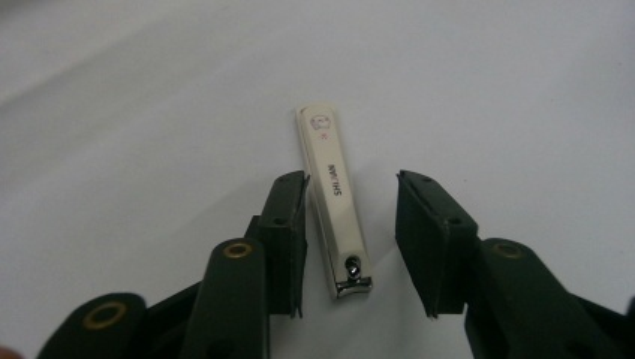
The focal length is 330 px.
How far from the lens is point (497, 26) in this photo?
0.16m

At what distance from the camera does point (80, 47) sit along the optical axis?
0.442 ft

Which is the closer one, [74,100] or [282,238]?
[282,238]

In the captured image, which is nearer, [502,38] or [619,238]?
[619,238]

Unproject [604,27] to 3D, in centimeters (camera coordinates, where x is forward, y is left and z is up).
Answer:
(16.2, -14.3, 7.6)

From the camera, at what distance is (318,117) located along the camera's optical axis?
4.76 inches

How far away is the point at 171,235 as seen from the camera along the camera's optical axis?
4.22 inches

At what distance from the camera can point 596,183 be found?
0.13 meters

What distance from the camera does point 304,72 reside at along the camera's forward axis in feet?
0.45

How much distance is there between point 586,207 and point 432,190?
0.08 m

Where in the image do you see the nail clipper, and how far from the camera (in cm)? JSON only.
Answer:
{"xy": [334, 198], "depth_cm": 10.4}

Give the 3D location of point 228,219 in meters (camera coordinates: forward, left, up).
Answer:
(0.111, 0.031, -0.013)

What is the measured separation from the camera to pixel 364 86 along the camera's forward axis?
13.8cm

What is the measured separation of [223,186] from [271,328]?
0.05 meters

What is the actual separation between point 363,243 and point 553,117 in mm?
106

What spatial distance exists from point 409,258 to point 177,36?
5.17 inches

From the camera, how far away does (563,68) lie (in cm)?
15.0

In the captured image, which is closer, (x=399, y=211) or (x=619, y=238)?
(x=399, y=211)
